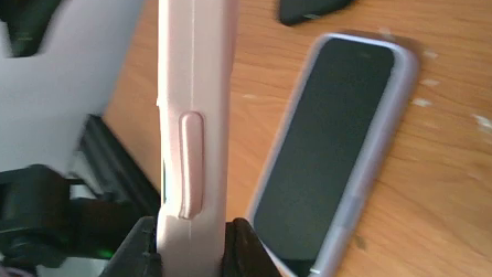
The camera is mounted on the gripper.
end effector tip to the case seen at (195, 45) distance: 0.047 m
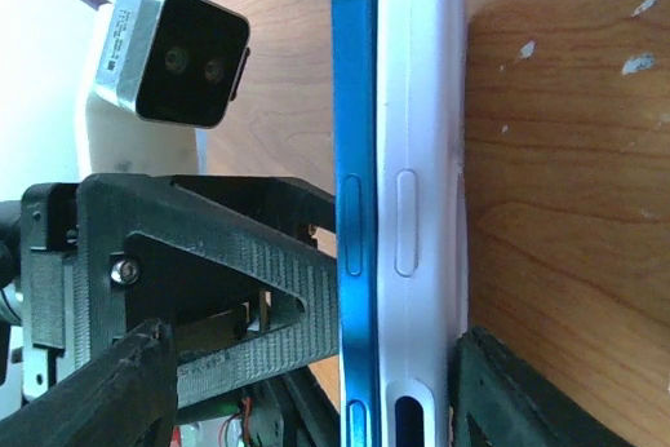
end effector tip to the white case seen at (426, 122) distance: 0.046 m
